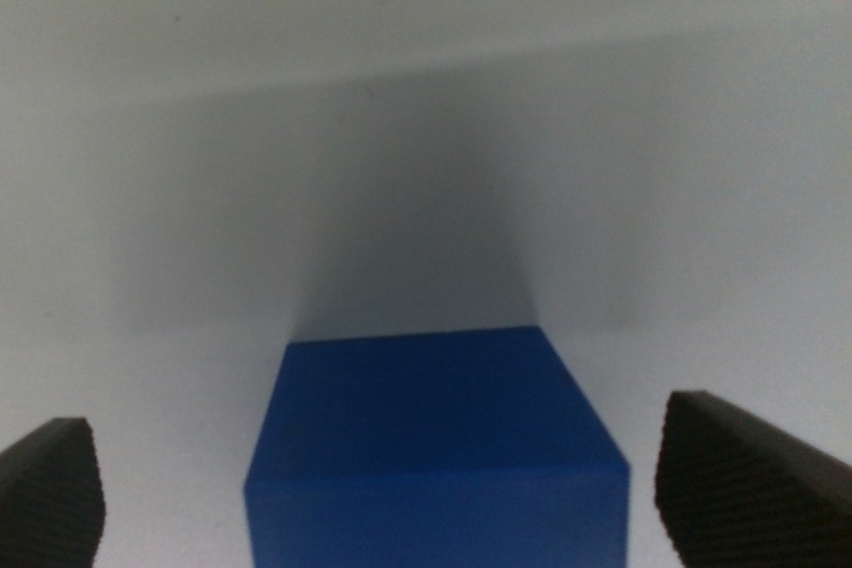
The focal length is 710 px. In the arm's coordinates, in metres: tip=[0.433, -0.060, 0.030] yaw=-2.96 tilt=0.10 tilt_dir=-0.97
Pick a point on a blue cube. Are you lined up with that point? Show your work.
Blue cube: pixel (439, 463)
Where the gripper would land: (377, 459)
Offset right in the image ≈ 0.009 m
Offset up in the image ≈ 0.005 m
Image right, in the arm's axes = (cos(yaw), sin(yaw)) = (cos(-2.96), sin(-2.96)) = (-0.984, -0.181)
Image up, in the arm's axes = (-sin(yaw), cos(yaw)) = (0.181, -0.984)
Move = offset right × image right + offset up × image up = 0.009 × (-0.984, -0.181) + 0.005 × (0.181, -0.984) = (-0.008, -0.007) m
Target = tip + move = (0.433, -0.060) + (-0.008, -0.007) = (0.425, -0.067) m
Length of the move = √((-0.008)² + (-0.007)²) = 0.011 m
Lined up (within 0.02 m)? 0.011 < 0.02, so yes
